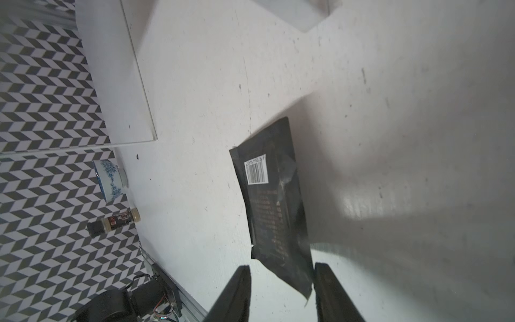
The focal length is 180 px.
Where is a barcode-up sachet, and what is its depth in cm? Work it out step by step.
Location: (256, 171)
Edges: (254, 158), (257, 183)
Size in pixels = sqrt((257 - 254)^2 + (183 - 158)^2) = 25 px
Real size: about 1.5 cm
Distance = focal length * real size / size in pixels = 180 * 1.5 / 25 = 10.8 cm
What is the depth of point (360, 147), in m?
0.080
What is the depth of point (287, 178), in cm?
9.0
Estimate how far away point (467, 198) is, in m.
0.061
